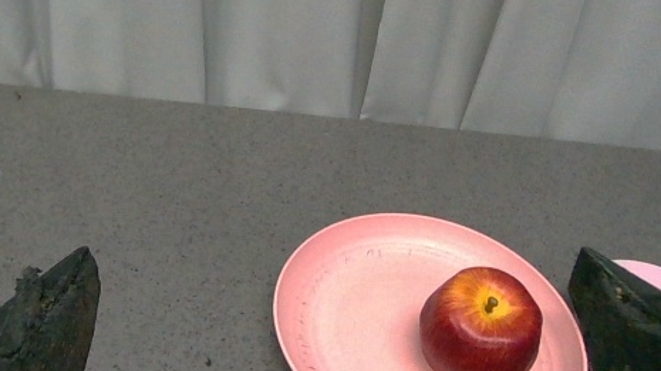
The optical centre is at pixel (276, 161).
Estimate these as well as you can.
Could you estimate how far the apple is from the gripper's fingertips in each direction? Please give signed x, y, z in cm, where the axes are x forward, y left, z up.
(26.3, -12.2, -8.6)

